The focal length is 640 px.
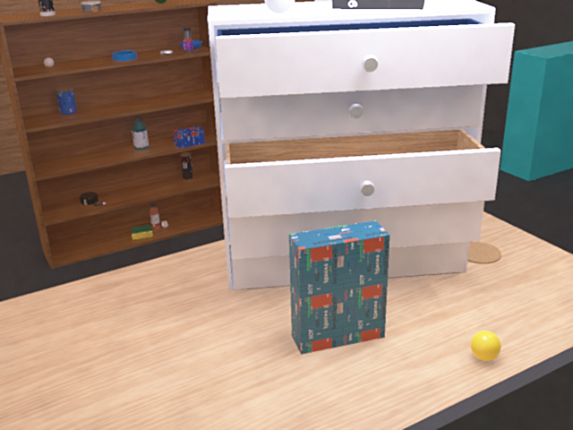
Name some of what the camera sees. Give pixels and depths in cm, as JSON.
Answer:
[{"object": "coaster", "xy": [483, 253], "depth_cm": 148.9}]

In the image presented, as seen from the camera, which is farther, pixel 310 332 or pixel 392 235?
pixel 392 235

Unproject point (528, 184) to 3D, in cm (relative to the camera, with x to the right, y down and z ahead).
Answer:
(139.3, -17.8, 369.4)

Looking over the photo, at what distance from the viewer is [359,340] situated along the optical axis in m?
1.200

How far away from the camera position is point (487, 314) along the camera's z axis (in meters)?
1.273

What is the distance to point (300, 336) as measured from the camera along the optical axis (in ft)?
3.798

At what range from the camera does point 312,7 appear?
1250mm

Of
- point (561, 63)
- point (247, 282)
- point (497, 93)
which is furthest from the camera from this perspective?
point (497, 93)

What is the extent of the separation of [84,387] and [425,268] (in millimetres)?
732

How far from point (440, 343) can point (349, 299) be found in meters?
0.198

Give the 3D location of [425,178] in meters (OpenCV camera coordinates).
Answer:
(0.255, -0.066, 1.177)

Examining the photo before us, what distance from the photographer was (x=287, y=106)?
1205 mm

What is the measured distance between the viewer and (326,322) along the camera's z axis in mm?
1159

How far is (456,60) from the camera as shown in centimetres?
109.5

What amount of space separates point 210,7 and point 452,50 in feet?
1.621

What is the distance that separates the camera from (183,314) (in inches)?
51.20

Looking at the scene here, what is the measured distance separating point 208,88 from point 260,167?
6.989ft

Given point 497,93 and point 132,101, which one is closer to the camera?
point 132,101
